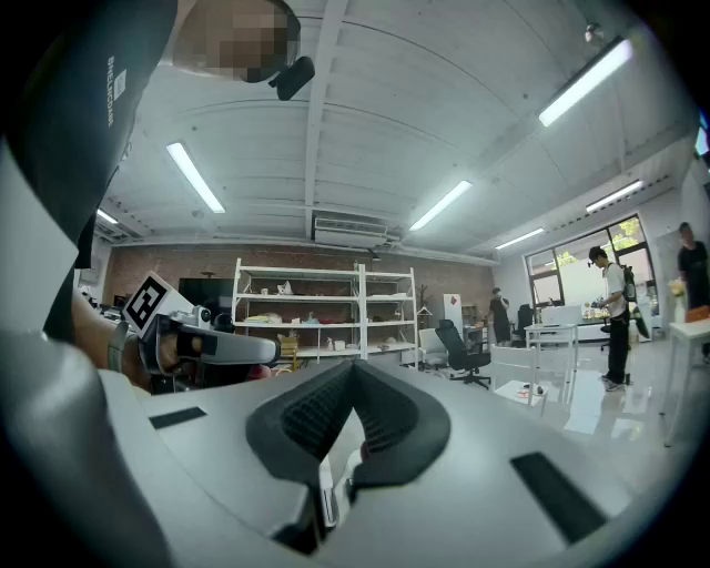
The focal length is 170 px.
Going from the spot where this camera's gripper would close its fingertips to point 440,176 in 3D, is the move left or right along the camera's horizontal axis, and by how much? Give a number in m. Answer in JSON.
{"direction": "right", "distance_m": 1.150}

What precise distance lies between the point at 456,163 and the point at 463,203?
920 millimetres

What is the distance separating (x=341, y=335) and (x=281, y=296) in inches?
52.44

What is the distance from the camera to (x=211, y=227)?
9.100 ft

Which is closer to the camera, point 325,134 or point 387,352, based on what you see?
point 325,134

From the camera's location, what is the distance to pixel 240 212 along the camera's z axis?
8.167ft

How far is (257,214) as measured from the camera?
2.62 meters

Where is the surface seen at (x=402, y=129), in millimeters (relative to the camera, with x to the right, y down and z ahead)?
(470, -1537, 1291)

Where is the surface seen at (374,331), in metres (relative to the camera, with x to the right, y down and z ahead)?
(0.389, 0.967, 3.282)

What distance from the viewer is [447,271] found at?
411.3 cm

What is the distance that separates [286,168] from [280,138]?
425 millimetres

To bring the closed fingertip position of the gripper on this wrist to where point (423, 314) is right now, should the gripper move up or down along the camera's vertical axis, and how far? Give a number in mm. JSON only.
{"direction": "down", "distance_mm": 579}

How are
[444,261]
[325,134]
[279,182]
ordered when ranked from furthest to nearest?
[444,261]
[279,182]
[325,134]

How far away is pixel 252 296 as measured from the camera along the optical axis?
7.674ft

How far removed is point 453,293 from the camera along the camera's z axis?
3.98 m

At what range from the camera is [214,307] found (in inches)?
95.53

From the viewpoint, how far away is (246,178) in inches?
72.03

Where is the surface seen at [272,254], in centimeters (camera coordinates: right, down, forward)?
(-168.4, -58.2, 319.0)

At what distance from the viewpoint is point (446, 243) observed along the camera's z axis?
12.511ft

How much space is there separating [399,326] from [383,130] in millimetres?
3304

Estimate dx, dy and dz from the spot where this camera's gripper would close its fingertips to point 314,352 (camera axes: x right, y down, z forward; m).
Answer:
(-0.633, 1.041, 2.394)

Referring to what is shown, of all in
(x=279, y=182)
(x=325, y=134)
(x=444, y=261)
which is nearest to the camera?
(x=325, y=134)

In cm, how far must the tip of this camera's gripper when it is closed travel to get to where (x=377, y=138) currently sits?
205.1

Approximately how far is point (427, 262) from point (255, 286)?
3.92 m

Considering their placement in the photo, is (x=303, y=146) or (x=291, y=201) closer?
(x=303, y=146)

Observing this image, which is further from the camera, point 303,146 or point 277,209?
point 277,209

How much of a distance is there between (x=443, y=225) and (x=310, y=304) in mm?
3049
